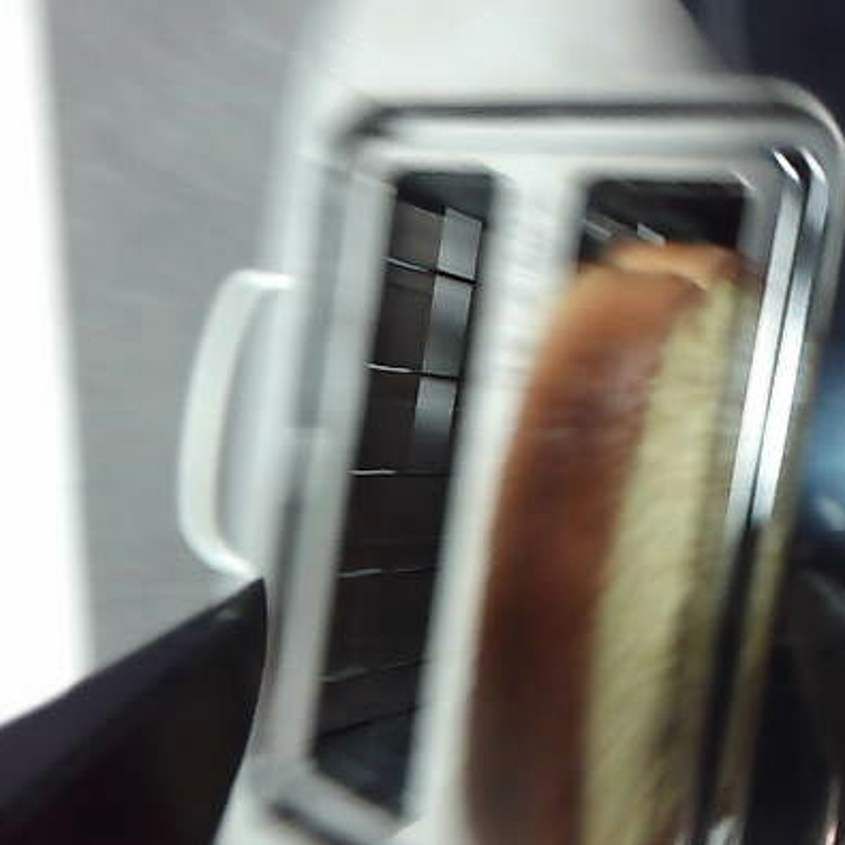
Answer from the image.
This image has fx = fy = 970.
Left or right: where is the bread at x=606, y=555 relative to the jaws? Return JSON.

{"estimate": "right"}

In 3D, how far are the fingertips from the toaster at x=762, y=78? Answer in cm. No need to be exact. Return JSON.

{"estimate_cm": 10}

